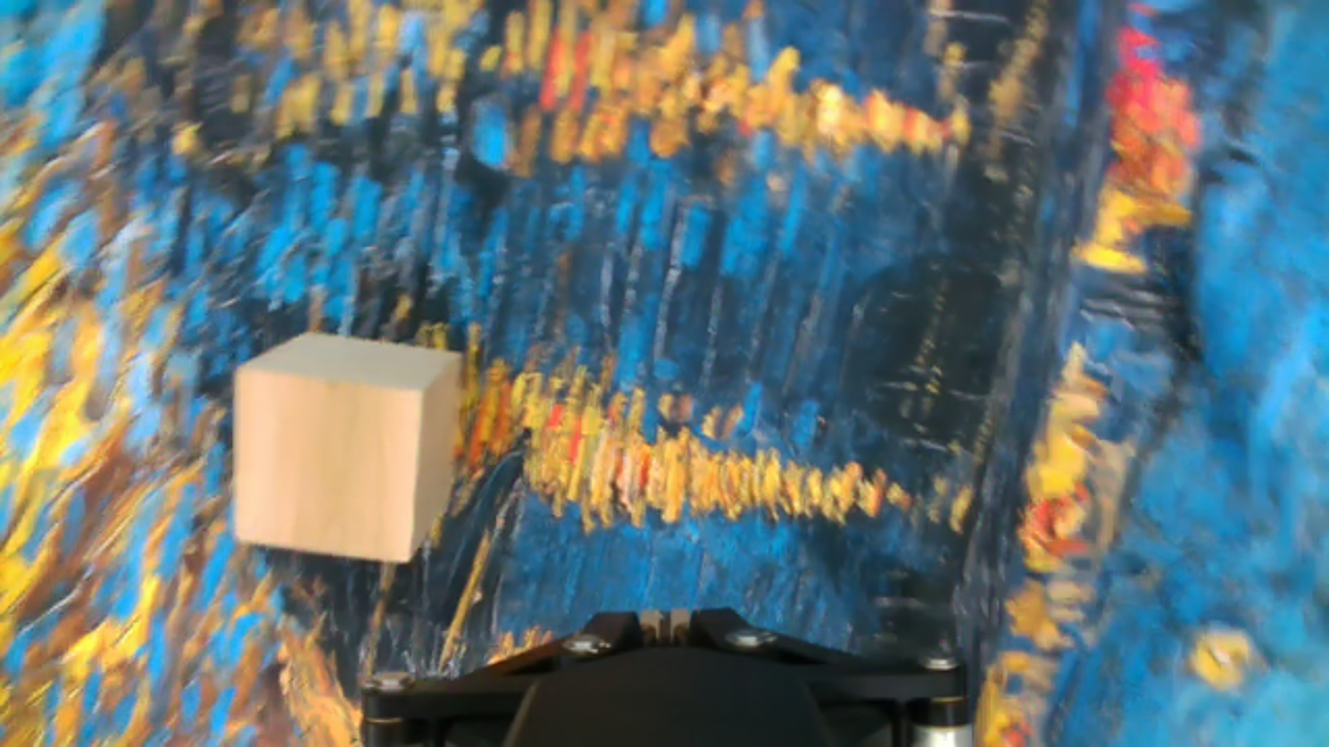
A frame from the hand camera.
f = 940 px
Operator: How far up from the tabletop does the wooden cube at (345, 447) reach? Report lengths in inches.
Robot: 2.4 inches
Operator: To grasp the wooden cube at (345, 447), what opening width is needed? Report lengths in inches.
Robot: 3.0 inches
